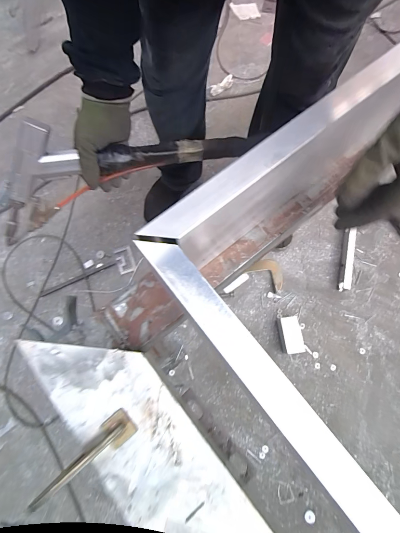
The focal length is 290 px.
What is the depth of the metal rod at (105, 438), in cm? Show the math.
Edges: (28, 510), (130, 417)
Actual span ≈ 12.7 cm
Span in the image = sqrt((130 - 28)^2 + (510 - 417)^2) = 138 px
Depth = focal length * actual span / span in the image = 290 * 12.7 / 138 = 26.7 cm
